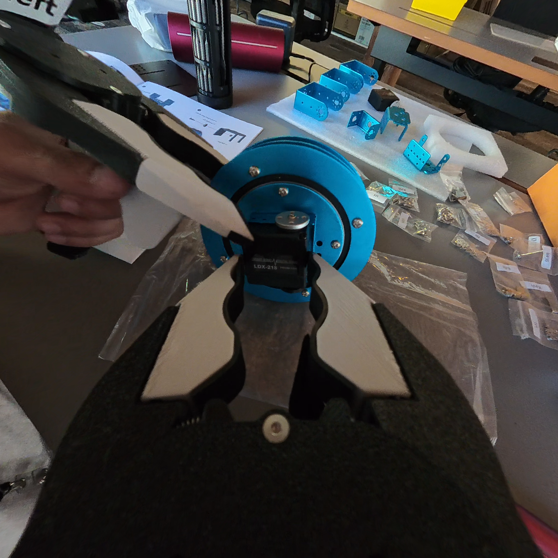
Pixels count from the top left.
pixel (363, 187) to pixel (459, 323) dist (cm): 18.1
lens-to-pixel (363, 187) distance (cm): 13.6
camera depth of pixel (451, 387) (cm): 6.4
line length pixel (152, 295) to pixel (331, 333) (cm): 17.5
